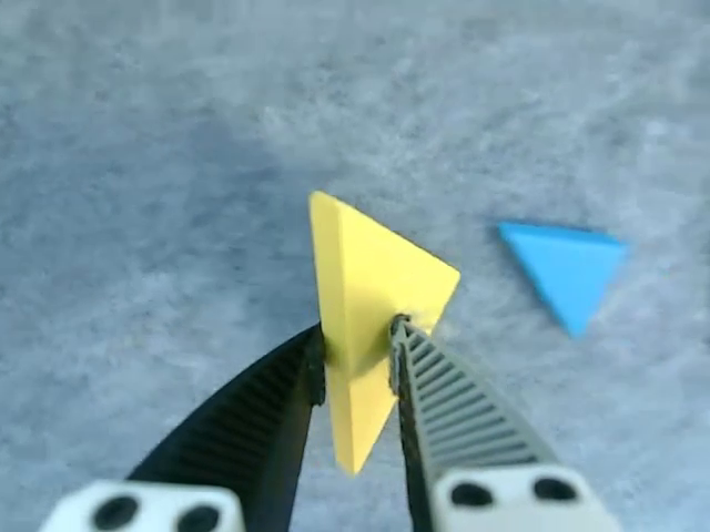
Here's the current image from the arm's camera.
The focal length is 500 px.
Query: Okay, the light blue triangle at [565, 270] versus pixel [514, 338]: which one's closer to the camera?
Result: light blue triangle at [565, 270]
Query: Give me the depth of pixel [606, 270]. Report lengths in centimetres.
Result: 13.7
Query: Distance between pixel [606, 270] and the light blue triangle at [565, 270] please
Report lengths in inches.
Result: 0.5
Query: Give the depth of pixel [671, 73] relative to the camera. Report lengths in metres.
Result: 0.120
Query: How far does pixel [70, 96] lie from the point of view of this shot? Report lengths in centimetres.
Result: 11.6
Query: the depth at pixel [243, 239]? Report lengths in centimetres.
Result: 13.7
